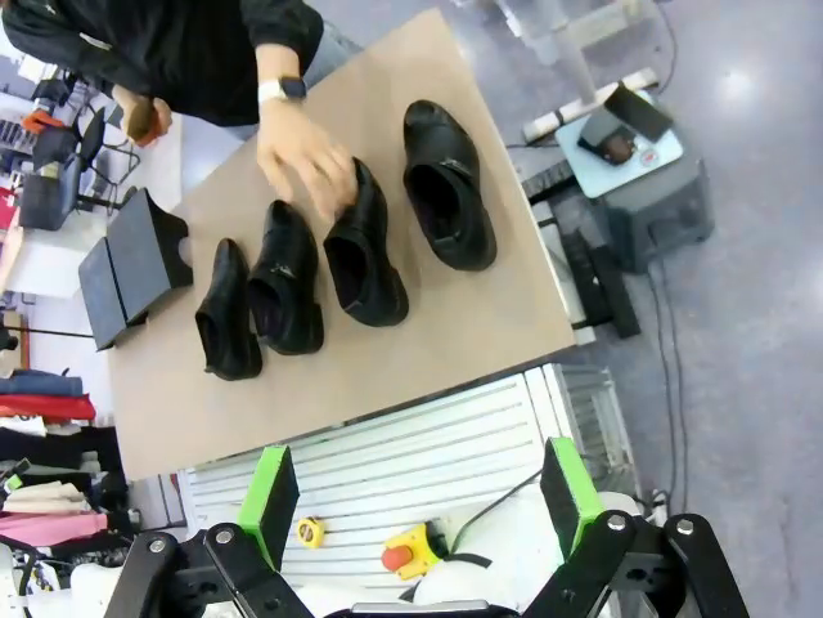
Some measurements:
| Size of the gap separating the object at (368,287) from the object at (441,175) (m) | 0.069 meters |
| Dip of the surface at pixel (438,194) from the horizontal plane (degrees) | 64° |
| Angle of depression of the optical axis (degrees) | 59° |
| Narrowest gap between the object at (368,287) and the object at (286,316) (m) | 0.082 meters |
